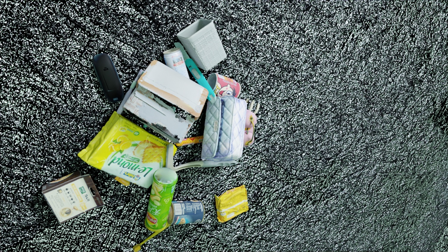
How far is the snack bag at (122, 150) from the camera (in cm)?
91.8
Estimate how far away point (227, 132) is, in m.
0.916
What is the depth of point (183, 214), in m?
1.030
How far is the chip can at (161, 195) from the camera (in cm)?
97.8
